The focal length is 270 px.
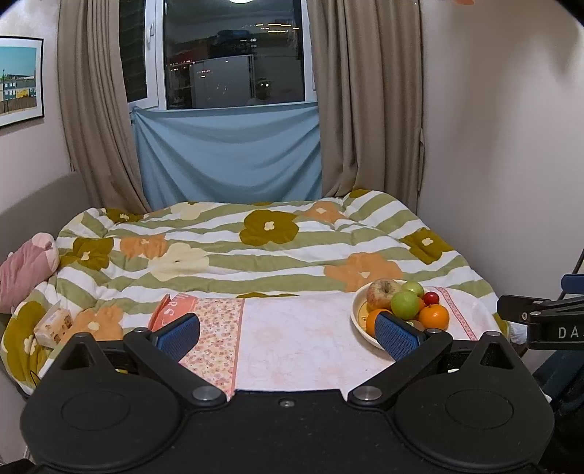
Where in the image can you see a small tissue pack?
(55,325)

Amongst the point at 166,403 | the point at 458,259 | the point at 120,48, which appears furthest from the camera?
the point at 120,48

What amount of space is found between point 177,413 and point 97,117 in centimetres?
172.6

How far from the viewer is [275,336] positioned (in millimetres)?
489

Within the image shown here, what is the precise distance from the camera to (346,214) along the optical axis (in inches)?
55.35

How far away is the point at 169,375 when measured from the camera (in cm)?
6.7

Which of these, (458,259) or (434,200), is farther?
(434,200)

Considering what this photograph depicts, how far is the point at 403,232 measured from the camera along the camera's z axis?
3.885 ft

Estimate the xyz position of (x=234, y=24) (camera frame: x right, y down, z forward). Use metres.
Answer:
(-0.324, -1.383, 1.192)

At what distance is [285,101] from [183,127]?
0.64 meters

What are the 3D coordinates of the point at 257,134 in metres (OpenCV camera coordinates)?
(-0.182, -0.713, 1.529)

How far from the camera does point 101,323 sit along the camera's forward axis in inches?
29.24

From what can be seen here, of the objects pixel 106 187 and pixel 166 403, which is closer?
pixel 166 403

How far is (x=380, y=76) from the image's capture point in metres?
1.18

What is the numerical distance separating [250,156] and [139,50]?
3.452 feet

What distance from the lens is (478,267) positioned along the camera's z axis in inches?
42.72

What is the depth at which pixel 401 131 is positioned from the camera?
1399 millimetres

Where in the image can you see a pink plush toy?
[26,266]

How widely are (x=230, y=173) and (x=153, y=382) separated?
1.68 metres

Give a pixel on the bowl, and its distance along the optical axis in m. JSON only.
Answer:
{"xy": [360, 310], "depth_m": 0.525}
